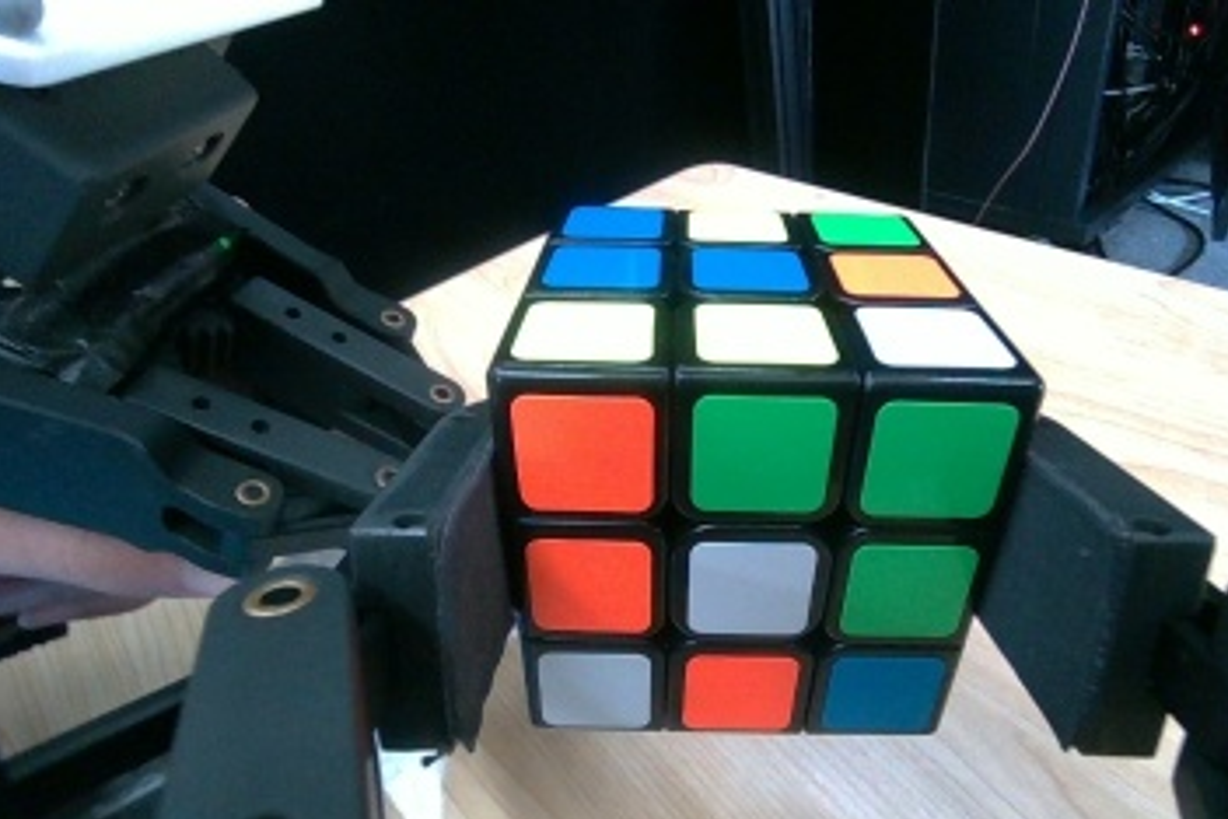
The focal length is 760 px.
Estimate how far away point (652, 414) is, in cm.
7.8
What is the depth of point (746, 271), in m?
0.095
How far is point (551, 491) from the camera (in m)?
0.083
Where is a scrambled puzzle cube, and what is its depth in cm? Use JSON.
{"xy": [764, 390], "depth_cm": 7.7}
